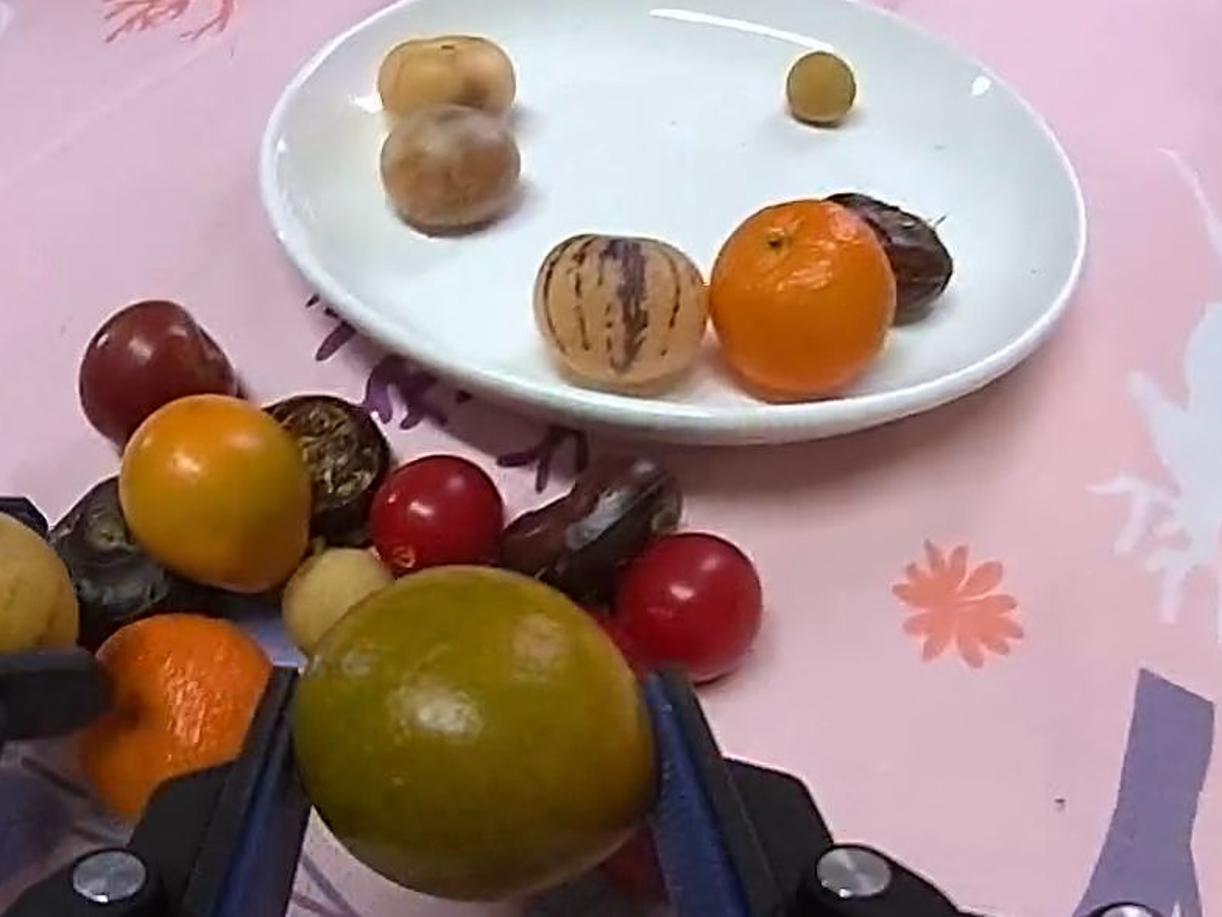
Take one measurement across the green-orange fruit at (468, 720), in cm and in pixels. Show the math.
Real size ≈ 4.0 cm
Opposite edges: (432, 567), (510, 896)
Size in pixels = √((510 - 432)² + (896 - 567)²) = 338 px
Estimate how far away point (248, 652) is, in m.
0.176
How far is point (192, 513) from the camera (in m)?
0.179
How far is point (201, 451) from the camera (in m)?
0.181
